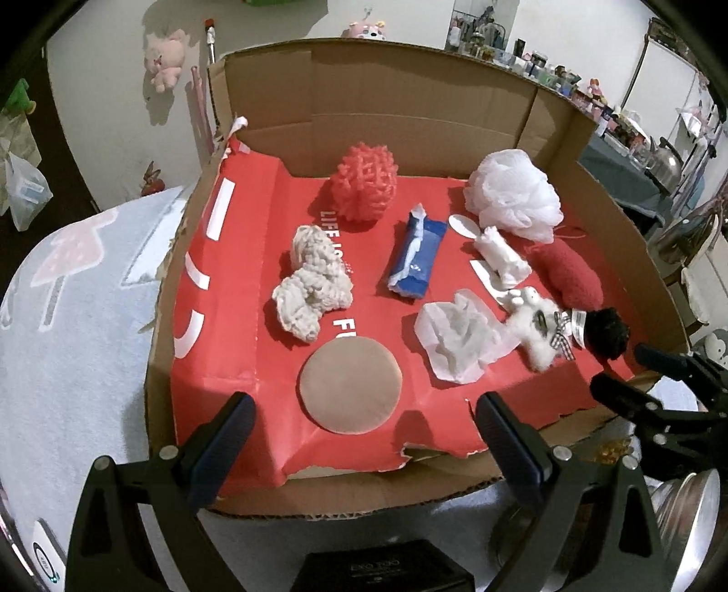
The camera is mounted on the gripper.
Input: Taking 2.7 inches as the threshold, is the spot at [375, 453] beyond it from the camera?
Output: yes
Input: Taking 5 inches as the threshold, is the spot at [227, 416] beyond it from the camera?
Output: no
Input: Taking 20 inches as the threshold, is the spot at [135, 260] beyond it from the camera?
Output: no
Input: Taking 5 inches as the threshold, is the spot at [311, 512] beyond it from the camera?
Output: no
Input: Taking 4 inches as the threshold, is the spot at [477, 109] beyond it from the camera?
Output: yes
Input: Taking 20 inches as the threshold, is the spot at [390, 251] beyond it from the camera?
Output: no
